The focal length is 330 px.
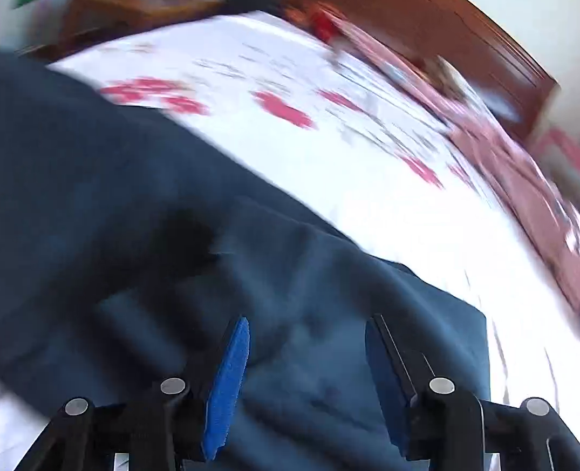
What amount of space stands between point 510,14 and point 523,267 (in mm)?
1845

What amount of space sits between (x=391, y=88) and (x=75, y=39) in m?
1.124

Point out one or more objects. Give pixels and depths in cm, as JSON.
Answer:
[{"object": "pants", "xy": [92, 205], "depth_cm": 18.9}]

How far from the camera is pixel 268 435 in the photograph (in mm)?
154

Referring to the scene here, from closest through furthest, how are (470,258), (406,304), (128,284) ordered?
(128,284) < (406,304) < (470,258)

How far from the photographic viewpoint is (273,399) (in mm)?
165

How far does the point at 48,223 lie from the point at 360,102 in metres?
0.734

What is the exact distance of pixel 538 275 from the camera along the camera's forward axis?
577mm

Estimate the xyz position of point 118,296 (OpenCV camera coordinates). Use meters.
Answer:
(-0.094, 0.033, 0.164)

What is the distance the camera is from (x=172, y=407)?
0.065 m

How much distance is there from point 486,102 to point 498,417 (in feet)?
7.117

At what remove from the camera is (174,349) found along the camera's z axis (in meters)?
0.160

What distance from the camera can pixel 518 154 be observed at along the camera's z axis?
91.7 centimetres

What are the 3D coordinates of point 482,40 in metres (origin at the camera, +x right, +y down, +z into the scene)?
(1.102, -1.157, 1.464)

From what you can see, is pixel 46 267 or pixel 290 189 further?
pixel 290 189

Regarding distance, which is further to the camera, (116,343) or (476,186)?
(476,186)

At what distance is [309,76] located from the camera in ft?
2.335

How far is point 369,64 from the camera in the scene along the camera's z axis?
1139 millimetres
